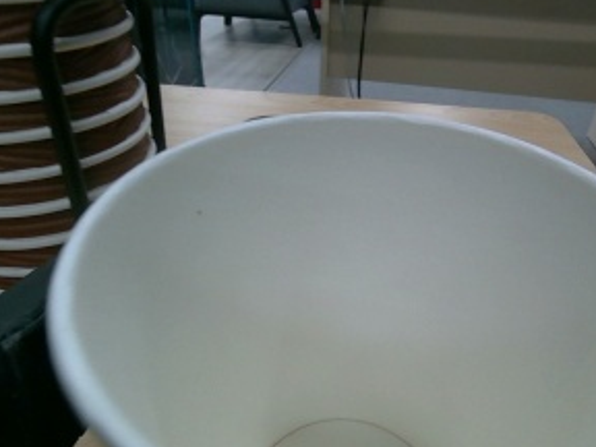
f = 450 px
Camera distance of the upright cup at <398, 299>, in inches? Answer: 4.5 in
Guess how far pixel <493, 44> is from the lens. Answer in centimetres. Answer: 139.3 cm
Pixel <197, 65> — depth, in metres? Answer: 2.143 m
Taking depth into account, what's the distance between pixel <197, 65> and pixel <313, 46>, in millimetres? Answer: 1420 mm
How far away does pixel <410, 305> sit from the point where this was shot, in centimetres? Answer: 11.4 cm
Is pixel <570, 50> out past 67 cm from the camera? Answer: Yes
